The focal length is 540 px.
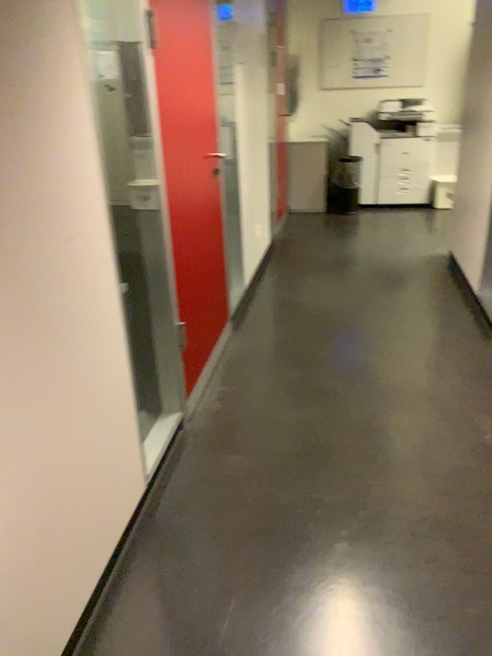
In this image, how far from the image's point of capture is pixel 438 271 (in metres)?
4.12

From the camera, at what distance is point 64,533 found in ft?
4.56

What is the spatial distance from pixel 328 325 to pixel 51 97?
233 cm

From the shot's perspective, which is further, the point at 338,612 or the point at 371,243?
the point at 371,243

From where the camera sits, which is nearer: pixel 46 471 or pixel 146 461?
pixel 46 471

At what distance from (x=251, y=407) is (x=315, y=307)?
48.8 inches

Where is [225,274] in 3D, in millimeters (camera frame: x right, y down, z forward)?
(-120, -288, 3346)

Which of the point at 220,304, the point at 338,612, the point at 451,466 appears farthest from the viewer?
the point at 220,304

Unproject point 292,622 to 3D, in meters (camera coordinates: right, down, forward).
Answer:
(0.13, 0.84, 1.51)

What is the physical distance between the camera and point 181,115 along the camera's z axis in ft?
7.87

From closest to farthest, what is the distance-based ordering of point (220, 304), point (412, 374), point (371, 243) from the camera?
point (412, 374)
point (220, 304)
point (371, 243)

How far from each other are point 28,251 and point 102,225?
18.5 inches

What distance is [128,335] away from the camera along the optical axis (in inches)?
88.3

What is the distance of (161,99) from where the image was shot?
81.2 inches

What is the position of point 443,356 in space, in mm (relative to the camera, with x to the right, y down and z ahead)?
(1058, 189, 2889)

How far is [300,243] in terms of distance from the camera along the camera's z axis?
4980 millimetres

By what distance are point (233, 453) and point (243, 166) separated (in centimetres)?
242

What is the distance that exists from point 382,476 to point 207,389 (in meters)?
0.99

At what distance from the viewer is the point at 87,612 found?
1545 millimetres

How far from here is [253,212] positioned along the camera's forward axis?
4344 millimetres

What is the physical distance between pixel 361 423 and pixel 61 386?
1.43 m

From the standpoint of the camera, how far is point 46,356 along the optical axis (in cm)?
127

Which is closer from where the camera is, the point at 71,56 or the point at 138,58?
the point at 71,56
